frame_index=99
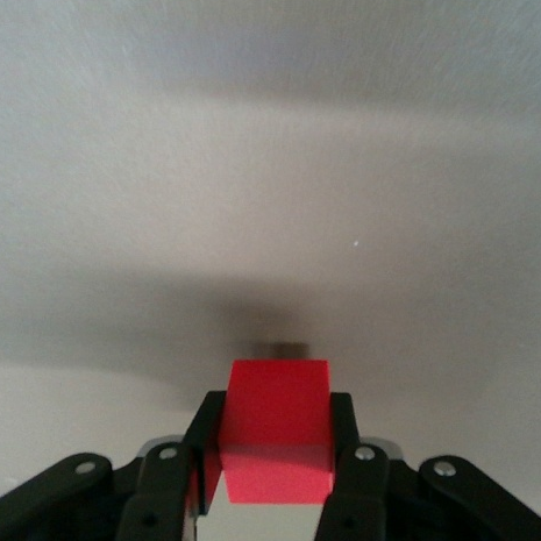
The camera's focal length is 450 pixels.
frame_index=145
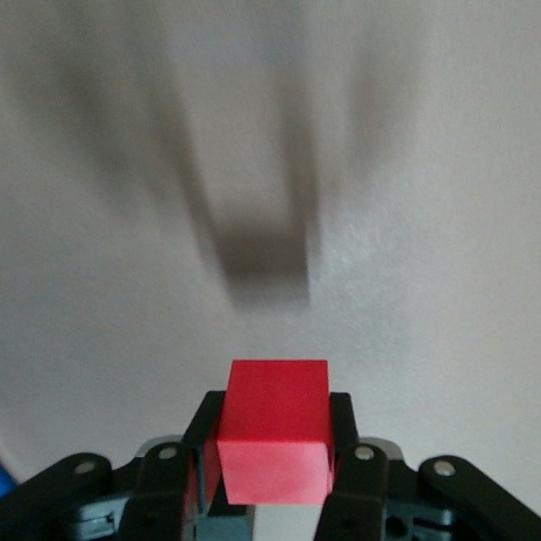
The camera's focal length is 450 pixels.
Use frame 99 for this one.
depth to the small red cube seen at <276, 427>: 5.2 inches.
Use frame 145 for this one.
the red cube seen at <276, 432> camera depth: 5.0 inches.
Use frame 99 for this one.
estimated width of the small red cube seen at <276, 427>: 1.3 inches.
